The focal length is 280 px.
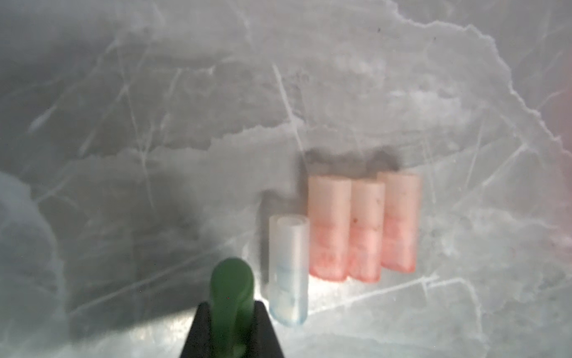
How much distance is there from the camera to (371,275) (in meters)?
0.117

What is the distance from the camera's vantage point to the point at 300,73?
0.357 ft

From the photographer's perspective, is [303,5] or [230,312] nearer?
[230,312]

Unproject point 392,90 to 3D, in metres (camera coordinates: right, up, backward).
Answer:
(0.043, 0.035, -0.125)

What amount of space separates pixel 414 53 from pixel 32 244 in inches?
6.39

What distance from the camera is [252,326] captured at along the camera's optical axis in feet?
0.270

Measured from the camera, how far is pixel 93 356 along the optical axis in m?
0.096

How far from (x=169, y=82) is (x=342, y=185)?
0.237 ft

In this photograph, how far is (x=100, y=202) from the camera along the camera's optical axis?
3.50 inches

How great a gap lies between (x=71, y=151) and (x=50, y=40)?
0.034 meters

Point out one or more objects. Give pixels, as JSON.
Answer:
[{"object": "green pen cap", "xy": [231, 295]}, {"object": "clear bluish cap", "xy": [288, 270]}]

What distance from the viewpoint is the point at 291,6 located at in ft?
0.339

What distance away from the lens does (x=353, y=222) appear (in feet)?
0.372

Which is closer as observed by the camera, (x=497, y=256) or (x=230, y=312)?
(x=230, y=312)

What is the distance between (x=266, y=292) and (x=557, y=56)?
170mm

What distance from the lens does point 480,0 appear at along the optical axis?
13.4 centimetres

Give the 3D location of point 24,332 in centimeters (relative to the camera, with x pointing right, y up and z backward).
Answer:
(-9.2, -5.1, -8.6)

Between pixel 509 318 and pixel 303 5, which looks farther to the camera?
pixel 509 318
